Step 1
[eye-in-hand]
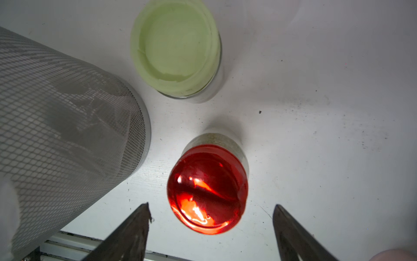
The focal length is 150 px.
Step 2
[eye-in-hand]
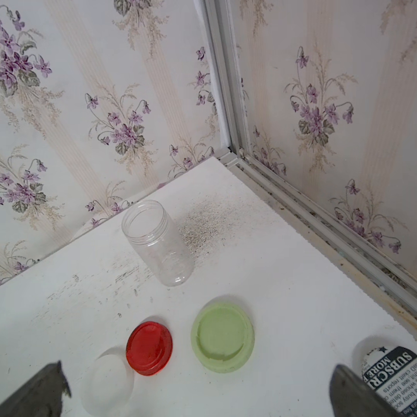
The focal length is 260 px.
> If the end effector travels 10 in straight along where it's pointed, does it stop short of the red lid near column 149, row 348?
no
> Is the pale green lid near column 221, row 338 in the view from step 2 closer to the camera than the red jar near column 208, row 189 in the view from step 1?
no
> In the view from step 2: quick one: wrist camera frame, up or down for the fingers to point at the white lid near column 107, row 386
down
